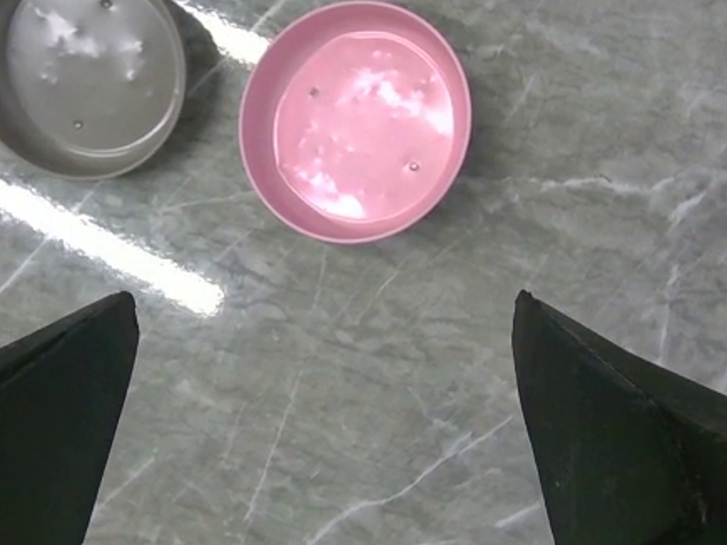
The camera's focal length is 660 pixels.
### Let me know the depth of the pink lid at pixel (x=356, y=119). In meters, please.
0.321

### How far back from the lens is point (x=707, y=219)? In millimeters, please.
321

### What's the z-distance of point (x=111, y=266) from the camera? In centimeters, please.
35.0

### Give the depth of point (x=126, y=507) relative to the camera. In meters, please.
0.366

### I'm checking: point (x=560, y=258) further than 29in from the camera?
No

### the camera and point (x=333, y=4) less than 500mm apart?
Yes

